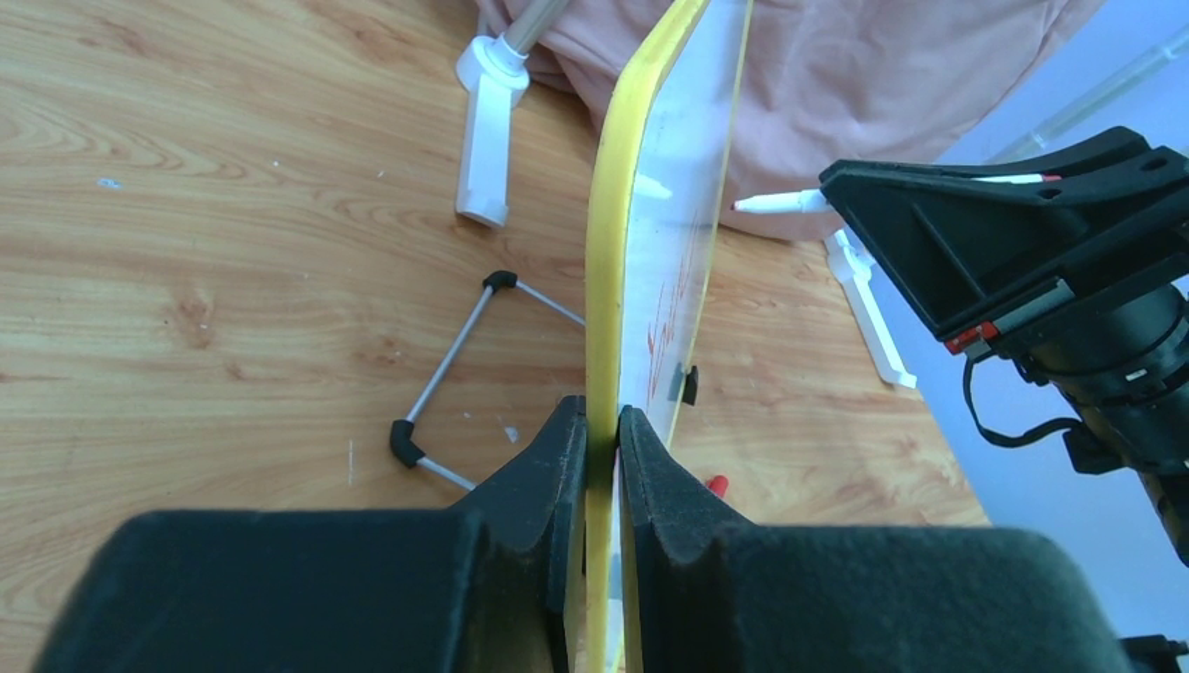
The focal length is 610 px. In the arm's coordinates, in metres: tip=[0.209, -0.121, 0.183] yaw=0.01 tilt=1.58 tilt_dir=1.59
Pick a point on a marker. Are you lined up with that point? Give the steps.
Marker: at (794, 202)
Spot straight below the gripper: (602, 417)
Offset right in the picture ≈ 0.082 m
Offset up in the picture ≈ 0.134 m
Picture right, in the arm's axes = (cos(yaw), sin(yaw)) = (cos(0.01), sin(0.01)) = (1.000, 0.010)
Picture up, in the arm's axes = (-sin(yaw), cos(yaw)) = (-0.010, 1.000)
Move = offset right · picture right + offset up · picture up = 0.082 · (1.000, 0.010) + 0.134 · (-0.010, 1.000) = (0.081, 0.135) m
New position = tip + move = (0.209, -0.121) + (0.081, 0.135) = (0.290, 0.014) m
Length of the move = √(0.081² + 0.135²) = 0.157 m
Lined up (within 0.02 m)? 0.157 ≥ 0.02, so no
